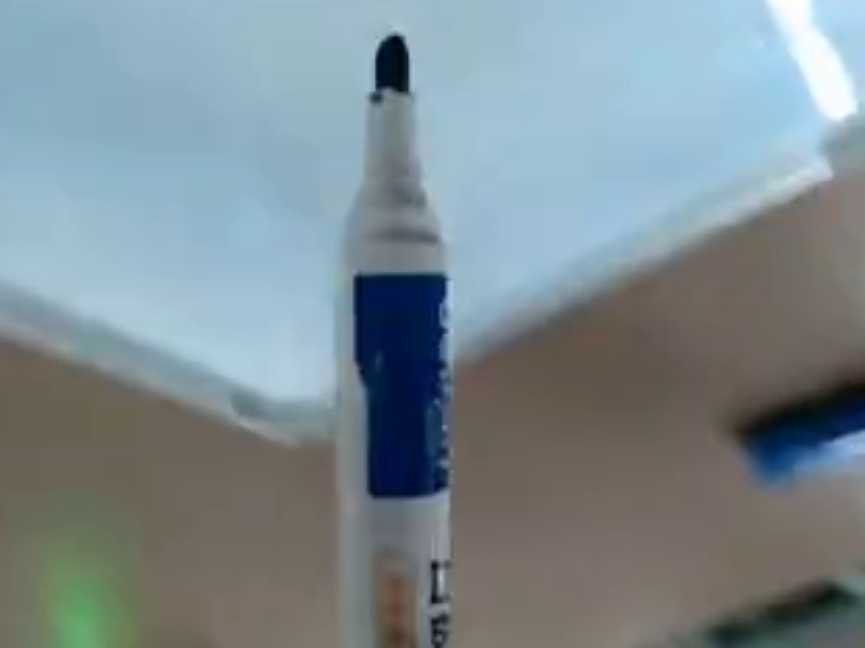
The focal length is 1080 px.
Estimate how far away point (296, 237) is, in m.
0.36
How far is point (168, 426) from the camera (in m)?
0.48
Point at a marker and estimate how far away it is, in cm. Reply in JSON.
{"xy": [393, 257], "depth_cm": 13.0}
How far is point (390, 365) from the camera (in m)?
0.13
